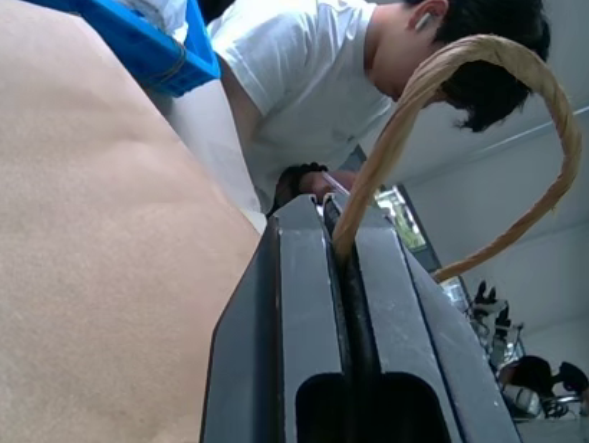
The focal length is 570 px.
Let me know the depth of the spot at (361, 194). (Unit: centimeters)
7.9 centimeters

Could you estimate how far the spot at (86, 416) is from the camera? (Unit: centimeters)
13.8 centimeters

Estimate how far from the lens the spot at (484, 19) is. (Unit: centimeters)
80.1 centimeters

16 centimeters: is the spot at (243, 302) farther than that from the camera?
no

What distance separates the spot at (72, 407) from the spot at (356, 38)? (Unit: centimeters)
83.5 centimeters

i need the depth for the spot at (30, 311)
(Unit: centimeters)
12.5 centimeters

